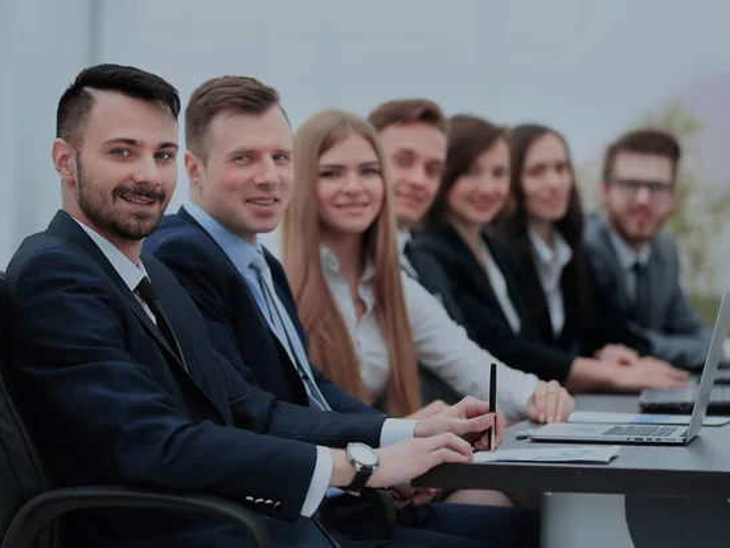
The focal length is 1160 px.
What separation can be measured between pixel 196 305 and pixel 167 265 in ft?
0.44

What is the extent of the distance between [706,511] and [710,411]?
106cm

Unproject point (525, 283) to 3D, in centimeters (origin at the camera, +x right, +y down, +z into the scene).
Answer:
(67, 4, 483)

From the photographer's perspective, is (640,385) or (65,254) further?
(640,385)

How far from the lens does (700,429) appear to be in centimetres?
258

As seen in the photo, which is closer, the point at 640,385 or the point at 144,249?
the point at 144,249

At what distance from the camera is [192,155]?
2.77 meters

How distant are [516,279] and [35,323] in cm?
318

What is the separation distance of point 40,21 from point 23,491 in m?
2.23

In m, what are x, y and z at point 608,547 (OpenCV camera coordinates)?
(0.44, 0.50, 2.10)

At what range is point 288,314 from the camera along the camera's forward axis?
2.74 metres

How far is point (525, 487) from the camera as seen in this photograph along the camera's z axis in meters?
1.94

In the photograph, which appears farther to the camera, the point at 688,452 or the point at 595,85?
the point at 595,85

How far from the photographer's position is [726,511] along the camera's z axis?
220cm

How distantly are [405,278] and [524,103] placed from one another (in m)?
4.15

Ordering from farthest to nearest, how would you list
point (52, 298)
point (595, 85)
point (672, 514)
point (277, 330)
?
point (595, 85)
point (277, 330)
point (672, 514)
point (52, 298)

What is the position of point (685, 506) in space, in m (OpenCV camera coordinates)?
(0.60, 0.44, 2.18)

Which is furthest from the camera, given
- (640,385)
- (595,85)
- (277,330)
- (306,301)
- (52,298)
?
(595,85)

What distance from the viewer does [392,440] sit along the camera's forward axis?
237 centimetres

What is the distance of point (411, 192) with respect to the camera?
13.5 feet

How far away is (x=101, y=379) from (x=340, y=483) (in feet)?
1.42

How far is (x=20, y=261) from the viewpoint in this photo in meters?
1.87

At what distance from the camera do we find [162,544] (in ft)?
6.13
